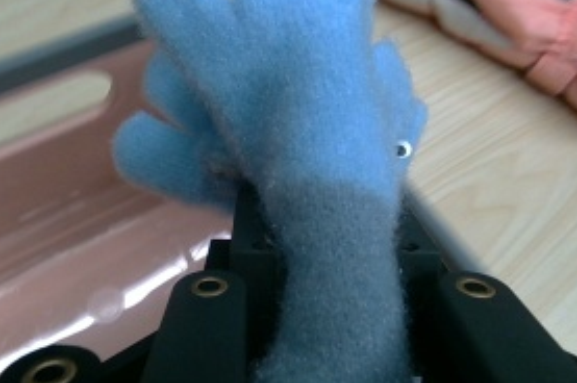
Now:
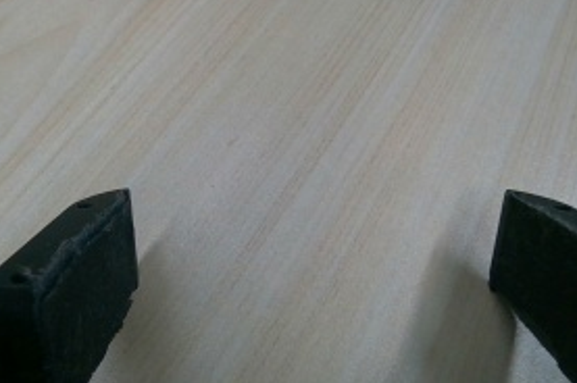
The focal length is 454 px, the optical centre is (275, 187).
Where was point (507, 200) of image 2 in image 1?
out of view
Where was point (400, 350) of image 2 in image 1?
out of view
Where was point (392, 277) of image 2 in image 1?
out of view
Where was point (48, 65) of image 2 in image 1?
[546, 192]
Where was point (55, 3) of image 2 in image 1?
[544, 152]
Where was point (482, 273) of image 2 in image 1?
out of view
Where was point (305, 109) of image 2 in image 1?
out of view
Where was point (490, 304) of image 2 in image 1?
out of view
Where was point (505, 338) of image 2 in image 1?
out of view
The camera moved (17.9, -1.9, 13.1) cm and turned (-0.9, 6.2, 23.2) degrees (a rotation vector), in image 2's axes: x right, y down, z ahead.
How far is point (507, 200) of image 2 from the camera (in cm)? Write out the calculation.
Match in image 1: out of view, so can't triangulate
Depth by eye ≈ 8.6 cm
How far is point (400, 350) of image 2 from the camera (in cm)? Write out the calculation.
Match in image 1: out of view, so can't triangulate
Depth by eye ≈ 9.7 cm
